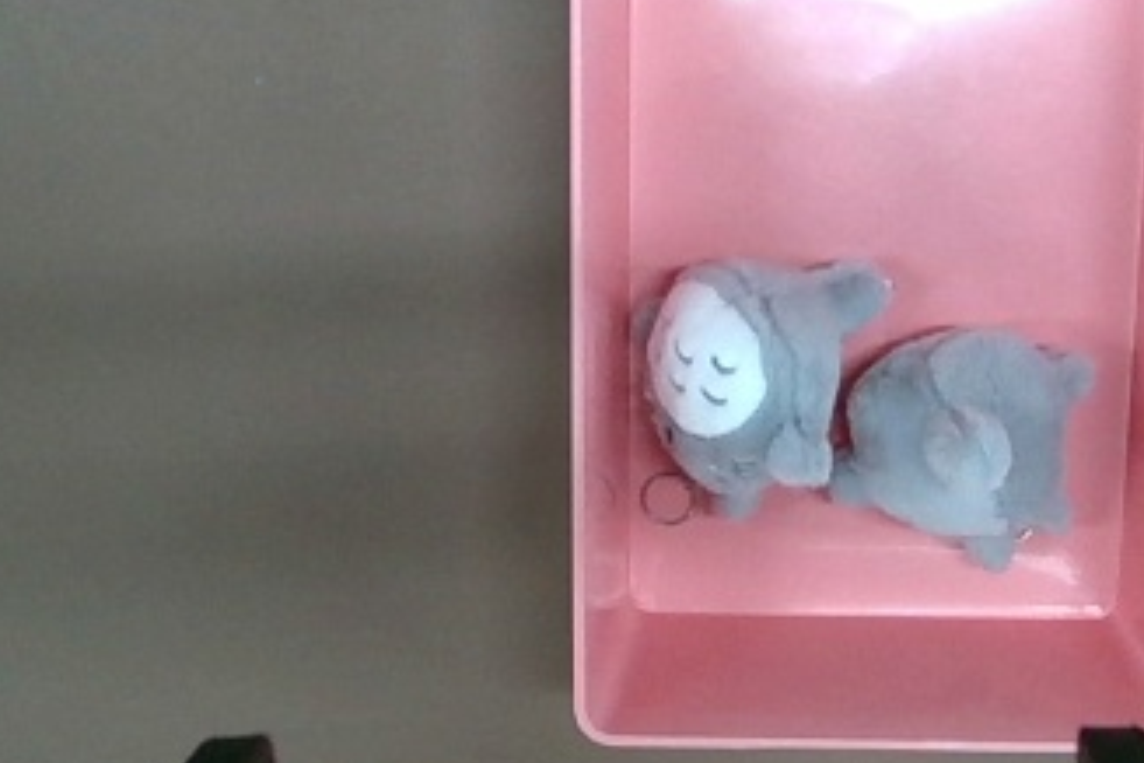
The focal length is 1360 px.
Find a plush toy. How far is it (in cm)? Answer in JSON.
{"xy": [956, 421], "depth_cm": 51.1}
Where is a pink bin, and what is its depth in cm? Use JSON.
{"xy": [981, 89], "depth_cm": 57.2}
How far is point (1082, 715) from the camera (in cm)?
52.9
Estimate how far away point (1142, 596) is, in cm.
57.5
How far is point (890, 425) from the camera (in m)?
0.539
